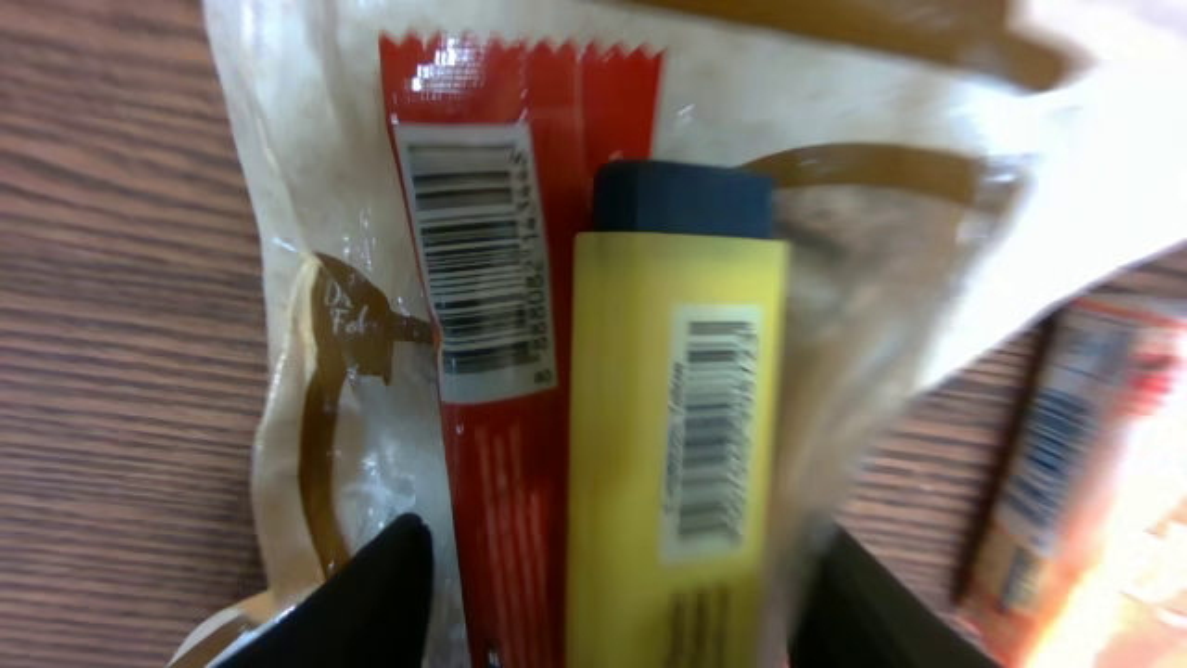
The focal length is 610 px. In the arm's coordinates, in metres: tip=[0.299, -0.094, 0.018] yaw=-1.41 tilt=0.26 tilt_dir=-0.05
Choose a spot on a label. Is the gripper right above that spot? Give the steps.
Label: pixel (468, 164)
Spot straight below the gripper: (589, 549)
Error right in the picture: about -0.015 m
Error up in the picture: about 0.057 m
Picture right, in the arm's axes = (cos(yaw), sin(yaw)) = (cos(-1.41), sin(-1.41)) = (0.160, -0.987)
Picture up, in the arm's axes = (-sin(yaw), cos(yaw)) = (0.987, 0.160)
Move = error right * picture right + error up * picture up = -0.015 * (0.160, -0.987) + 0.057 * (0.987, 0.160) = (0.054, 0.024) m
New position = tip + move = (0.299, -0.094) + (0.054, 0.024) = (0.353, -0.070) m
Length of the move = sqrt(0.054^2 + 0.024^2) = 0.059 m
Lined up (within 0.02 m)? 0.059 >= 0.02, so no
